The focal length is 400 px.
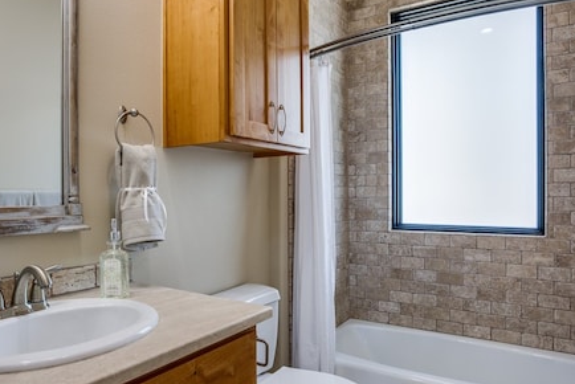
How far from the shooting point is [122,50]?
1.38 meters

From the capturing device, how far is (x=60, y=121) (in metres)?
1.19

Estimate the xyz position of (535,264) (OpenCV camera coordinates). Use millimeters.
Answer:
(1391, 409, 2347)

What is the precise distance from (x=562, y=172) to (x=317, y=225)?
1386 millimetres

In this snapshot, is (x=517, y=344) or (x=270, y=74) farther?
(x=517, y=344)

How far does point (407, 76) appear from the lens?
2.82 m

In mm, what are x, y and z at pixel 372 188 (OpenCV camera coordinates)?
(574, -20, 2787)

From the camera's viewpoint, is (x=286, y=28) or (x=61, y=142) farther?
(x=286, y=28)

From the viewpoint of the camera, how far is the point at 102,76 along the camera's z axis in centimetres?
132

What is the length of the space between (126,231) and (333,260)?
1.19 meters

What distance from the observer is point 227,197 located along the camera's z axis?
73.3 inches

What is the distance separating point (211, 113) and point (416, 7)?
1.94 meters

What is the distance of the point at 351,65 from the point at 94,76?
6.48ft

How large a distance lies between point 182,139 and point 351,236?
1.69 metres

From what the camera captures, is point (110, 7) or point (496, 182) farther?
point (496, 182)

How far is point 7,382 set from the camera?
62 centimetres

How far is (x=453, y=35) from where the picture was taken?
2.69 metres

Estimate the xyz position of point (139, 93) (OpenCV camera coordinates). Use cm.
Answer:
(-54, -36, 143)

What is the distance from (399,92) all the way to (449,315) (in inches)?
59.1

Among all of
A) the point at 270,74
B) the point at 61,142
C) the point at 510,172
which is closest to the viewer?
the point at 61,142

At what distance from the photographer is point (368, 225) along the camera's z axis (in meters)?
2.80

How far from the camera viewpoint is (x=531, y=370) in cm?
226

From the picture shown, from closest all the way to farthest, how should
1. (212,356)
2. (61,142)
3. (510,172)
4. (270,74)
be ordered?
(212,356), (61,142), (270,74), (510,172)
